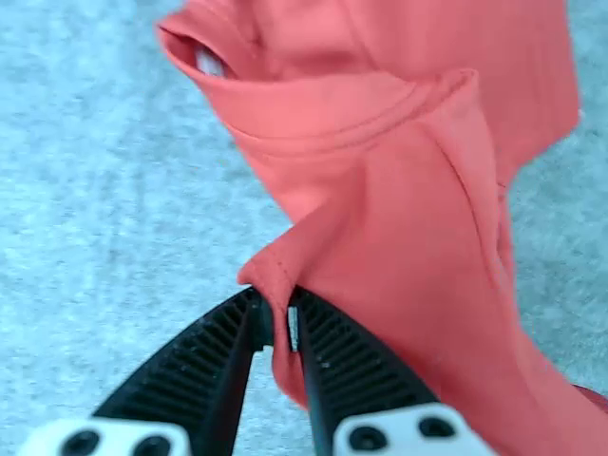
Query: From where this photo was taken, how far away is the spot at (596, 59)? Roughly is fine. Tell me briefly.
Result: 188 mm or so.
Query: How far do you reckon the spot at (252, 58) is from the spot at (585, 138)? Roughly is fine. Answer in a sentence.
Result: It's about 156 mm.
Query: Distance from the spot at (554, 188) to the spot at (542, 335)? Roughly is fine. Answer in a sentence.
Result: It's about 83 mm.
Query: I'm trying to figure out if the spot at (554, 188) or the spot at (330, 427) is closer to the camera. Which? Tell me briefly.
Result: The spot at (330, 427).
